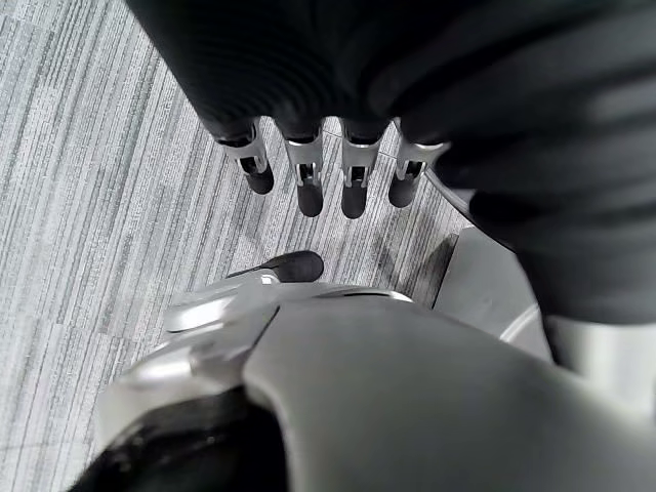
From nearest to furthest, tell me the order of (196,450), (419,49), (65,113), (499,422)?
(419,49)
(196,450)
(499,422)
(65,113)

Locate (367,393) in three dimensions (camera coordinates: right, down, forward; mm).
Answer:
(8, 31, 77)

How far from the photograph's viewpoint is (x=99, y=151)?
0.508 meters

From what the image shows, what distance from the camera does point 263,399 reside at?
0.256 feet

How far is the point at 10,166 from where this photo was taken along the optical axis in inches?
19.51

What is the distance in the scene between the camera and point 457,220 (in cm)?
61.4

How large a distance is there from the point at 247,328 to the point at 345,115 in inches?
2.70

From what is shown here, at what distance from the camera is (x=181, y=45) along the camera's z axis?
6.2 centimetres

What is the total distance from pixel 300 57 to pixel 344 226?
21.29 inches

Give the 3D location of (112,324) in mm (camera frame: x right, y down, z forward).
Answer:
(-371, 99, 535)

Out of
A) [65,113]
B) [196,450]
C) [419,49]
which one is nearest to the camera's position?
[419,49]

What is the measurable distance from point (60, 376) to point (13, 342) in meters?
0.091

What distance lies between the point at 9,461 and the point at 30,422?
78 mm

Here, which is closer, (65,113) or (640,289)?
(640,289)

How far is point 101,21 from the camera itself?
50.1 cm

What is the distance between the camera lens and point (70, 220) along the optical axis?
510 mm

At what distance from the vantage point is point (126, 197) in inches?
20.42

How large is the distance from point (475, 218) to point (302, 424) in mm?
65

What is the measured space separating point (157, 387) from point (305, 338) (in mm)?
42

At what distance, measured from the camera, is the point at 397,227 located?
2.020 ft

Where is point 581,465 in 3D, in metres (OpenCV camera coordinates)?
(0.077, 0.063, 0.100)

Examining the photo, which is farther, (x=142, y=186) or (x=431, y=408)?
(x=142, y=186)

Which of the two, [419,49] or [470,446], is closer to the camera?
[419,49]
